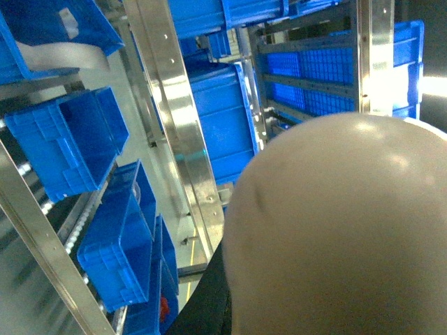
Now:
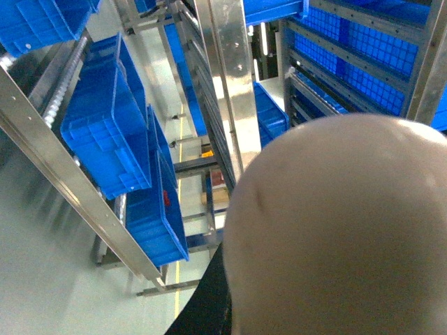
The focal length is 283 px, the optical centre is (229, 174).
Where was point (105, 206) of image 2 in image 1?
[104, 319]
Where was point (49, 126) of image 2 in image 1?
[68, 252]
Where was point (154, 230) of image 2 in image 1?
out of view
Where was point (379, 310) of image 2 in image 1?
on the gripper
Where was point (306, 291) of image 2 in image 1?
on the gripper
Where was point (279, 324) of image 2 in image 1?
on the gripper
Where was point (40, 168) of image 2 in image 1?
[55, 286]
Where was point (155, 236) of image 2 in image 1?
out of view
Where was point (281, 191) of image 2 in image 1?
on the gripper
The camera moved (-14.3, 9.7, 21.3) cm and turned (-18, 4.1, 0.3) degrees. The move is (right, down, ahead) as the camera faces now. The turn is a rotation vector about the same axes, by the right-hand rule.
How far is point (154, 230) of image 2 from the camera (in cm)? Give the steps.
Match in image 1: out of view, so can't triangulate
Estimated depth ≈ 118.0 cm
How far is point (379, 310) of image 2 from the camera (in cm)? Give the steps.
Match in image 1: it moves with the camera, so can't triangulate
Estimated depth ≈ 5.8 cm
